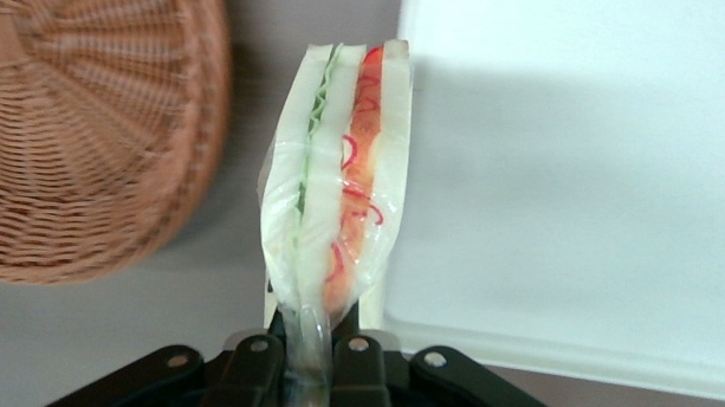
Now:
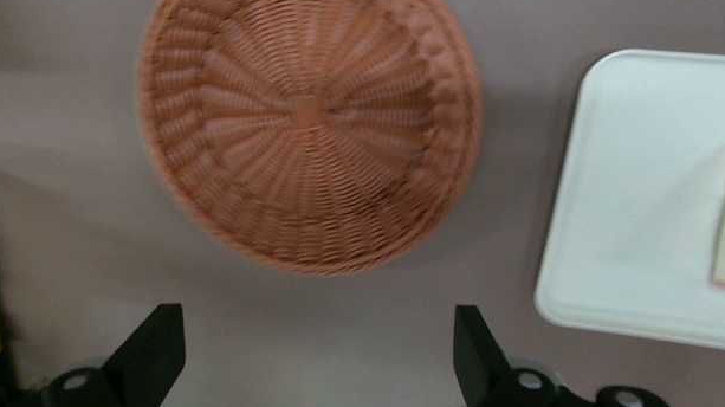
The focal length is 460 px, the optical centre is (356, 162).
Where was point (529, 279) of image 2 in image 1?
hidden
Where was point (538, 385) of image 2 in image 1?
on the gripper
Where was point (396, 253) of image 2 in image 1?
[129, 257]
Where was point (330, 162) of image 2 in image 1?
[51, 118]
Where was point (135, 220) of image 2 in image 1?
out of view
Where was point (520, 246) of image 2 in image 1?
hidden
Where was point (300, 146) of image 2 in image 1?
[4, 92]
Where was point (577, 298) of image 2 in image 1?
[423, 317]
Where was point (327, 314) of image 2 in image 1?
[97, 334]
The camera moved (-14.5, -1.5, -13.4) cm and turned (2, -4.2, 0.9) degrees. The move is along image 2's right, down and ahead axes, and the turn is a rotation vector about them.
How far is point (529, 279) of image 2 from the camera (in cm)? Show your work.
Match in image 1: hidden, so can't triangulate
Depth ≈ 45.3 cm
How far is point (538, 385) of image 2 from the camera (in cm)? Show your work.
Match in image 1: it moves with the camera, so can't triangulate
Depth ≈ 10.1 cm
